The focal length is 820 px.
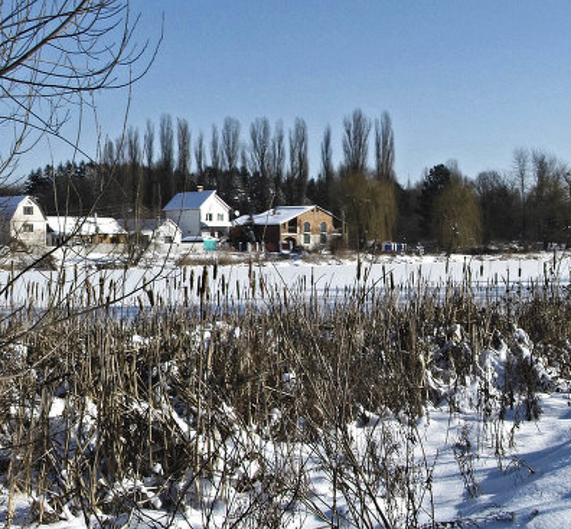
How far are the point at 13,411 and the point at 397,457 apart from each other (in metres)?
2.69

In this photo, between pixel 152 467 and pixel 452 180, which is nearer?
pixel 152 467

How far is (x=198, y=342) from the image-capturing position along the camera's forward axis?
674cm

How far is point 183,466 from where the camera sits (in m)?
5.10

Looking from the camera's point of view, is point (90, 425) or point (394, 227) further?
point (394, 227)

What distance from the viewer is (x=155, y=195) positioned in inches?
128

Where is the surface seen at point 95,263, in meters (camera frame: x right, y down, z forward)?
(-0.60, 0.00, 2.58)

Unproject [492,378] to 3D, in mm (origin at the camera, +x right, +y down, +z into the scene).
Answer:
(1956, 1089, 7957)

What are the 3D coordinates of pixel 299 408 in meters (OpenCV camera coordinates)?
(0.04, 0.51, 2.90)

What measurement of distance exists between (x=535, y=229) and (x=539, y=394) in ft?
105

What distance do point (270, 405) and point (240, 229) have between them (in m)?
1.20

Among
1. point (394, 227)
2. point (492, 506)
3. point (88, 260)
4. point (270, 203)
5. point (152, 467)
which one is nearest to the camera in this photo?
point (88, 260)

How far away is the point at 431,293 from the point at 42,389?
6.41 metres

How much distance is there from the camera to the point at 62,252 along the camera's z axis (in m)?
2.56

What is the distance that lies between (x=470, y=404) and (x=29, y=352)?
490 cm

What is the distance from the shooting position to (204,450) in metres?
4.73

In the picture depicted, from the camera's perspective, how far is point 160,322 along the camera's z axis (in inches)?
306

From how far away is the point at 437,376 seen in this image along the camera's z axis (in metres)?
8.08

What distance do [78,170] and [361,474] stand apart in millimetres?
1324

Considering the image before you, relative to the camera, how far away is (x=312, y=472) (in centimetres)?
539

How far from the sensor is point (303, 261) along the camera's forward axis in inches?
1224

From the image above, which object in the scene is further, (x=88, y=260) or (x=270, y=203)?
(x=270, y=203)

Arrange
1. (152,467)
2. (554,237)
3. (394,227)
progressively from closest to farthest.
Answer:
(152,467) → (554,237) → (394,227)
